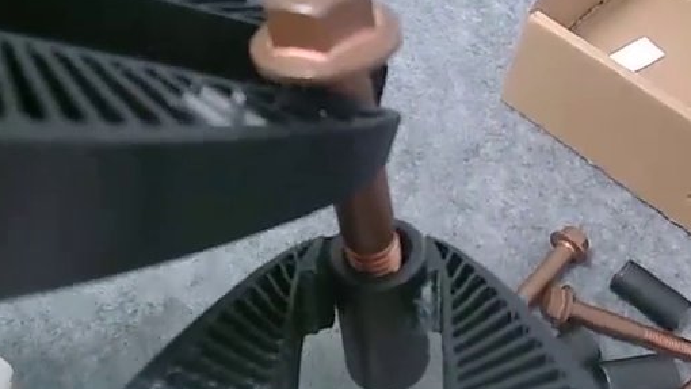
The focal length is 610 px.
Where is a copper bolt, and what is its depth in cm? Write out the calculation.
Pixel: (562, 306)
Edges: (544, 298), (684, 360)
Size in pixels = √((684 − 544)² + (360 − 298)²) = 153 px
Physical size ≈ 7.2 cm
Depth = focal length × physical size ÷ size in pixels = 610 × 7.2 ÷ 153 = 28.7 cm
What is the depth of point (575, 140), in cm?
33.9
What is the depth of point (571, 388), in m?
0.09
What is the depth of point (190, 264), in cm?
29.6
